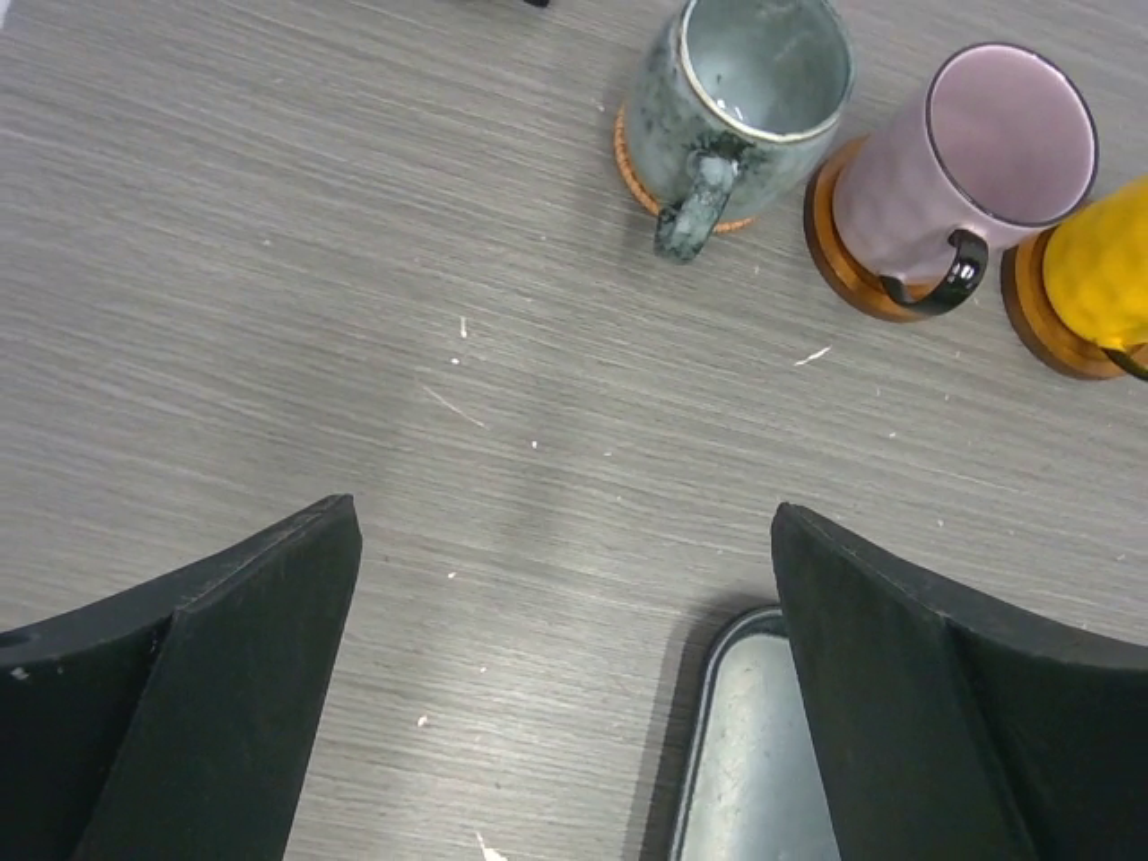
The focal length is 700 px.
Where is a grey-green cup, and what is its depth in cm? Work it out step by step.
Location: (739, 94)
Endpoints: (625, 130), (834, 130)
Size in the image = 834 - 625 = 209 px
Real size: about 9.4 cm
Depth = focal length * real size / size in the image = 700 * 9.4 / 209 = 31.5 cm
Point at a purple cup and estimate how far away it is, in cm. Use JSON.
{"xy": [982, 160], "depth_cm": 35.1}
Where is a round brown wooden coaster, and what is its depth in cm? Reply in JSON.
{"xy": [1037, 327], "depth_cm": 39.4}
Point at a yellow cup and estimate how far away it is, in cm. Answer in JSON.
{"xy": [1095, 268], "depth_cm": 36.5}
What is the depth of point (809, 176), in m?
0.395
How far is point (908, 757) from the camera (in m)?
0.089
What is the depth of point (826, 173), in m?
0.385
